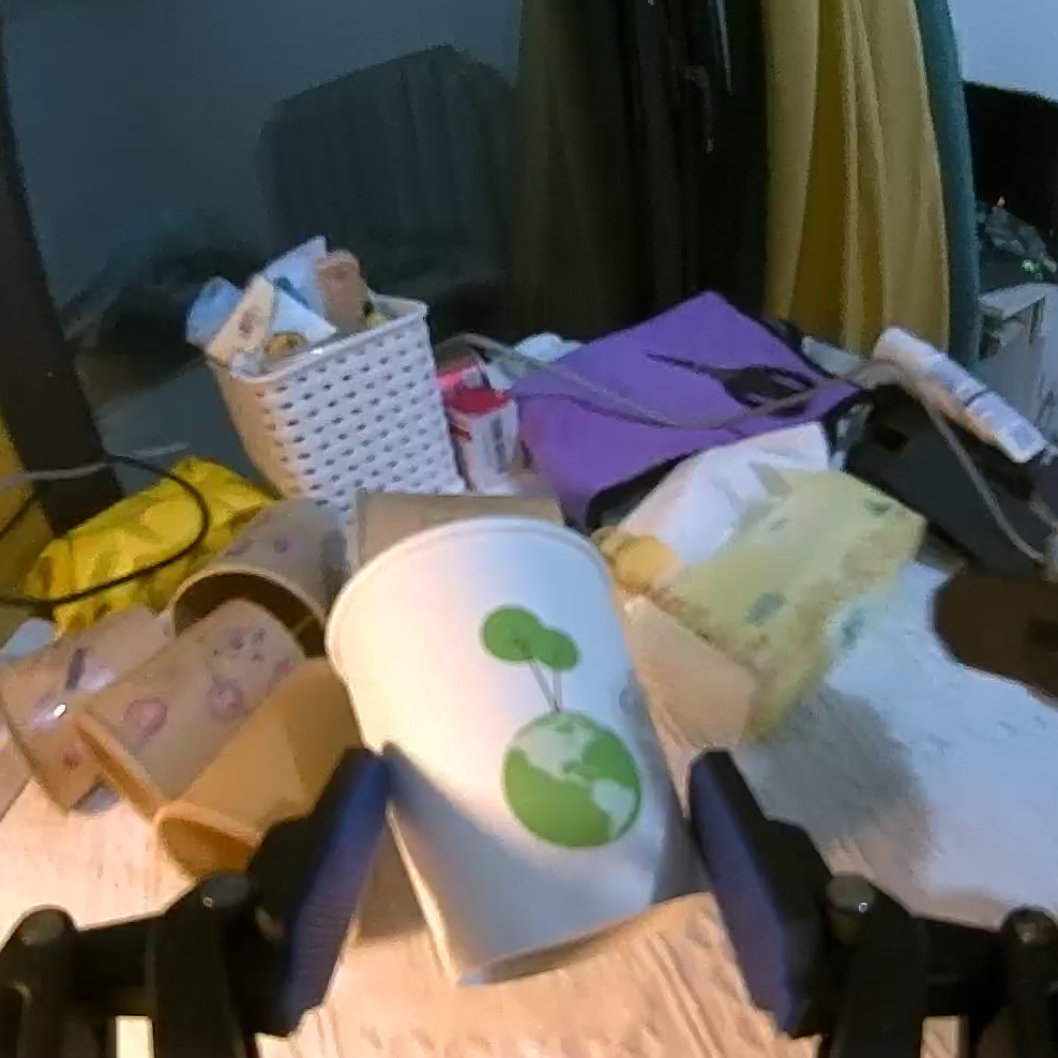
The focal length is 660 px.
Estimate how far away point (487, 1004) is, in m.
0.169
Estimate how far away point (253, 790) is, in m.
0.159
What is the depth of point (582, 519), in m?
0.318
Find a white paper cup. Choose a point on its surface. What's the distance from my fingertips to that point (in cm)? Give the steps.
Where the fingertips would meet: at (532, 773), depth ≈ 13.1 cm
White paper cup: at (526, 734), depth ≈ 11.2 cm
Ahead = object depth − fingertip depth = 11.2 − 13.1 = -1.9 cm
Right of the fingertips ≈ -0.1 cm
Down from the fingertips ≈ -1.2 cm
Distance = √(ahead² + right² + down²) = √((-1.9)² + (-0.1)² + (-1.2)²) = 2.2 cm
